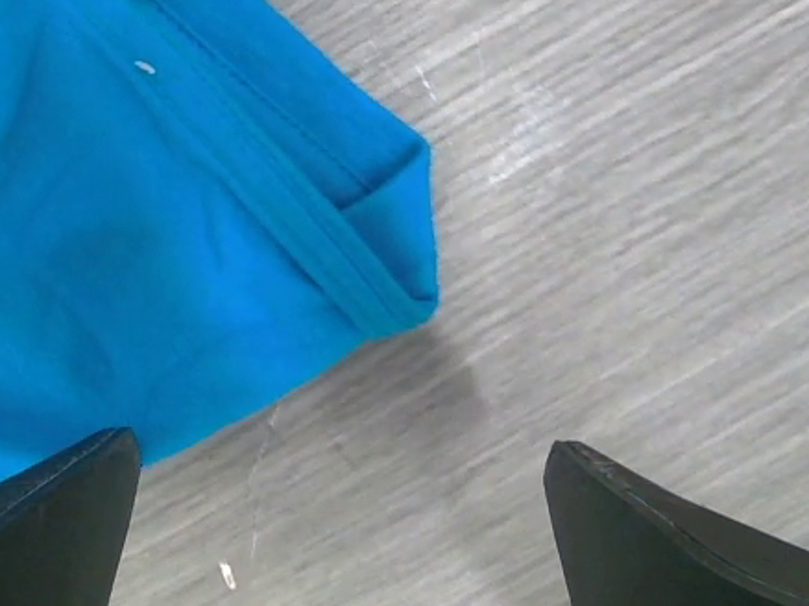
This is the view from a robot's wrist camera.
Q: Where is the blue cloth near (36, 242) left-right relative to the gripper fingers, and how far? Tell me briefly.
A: Should be 0.063 metres left.
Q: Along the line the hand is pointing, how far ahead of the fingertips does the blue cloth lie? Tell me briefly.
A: 0.034 metres in the pointing direction.
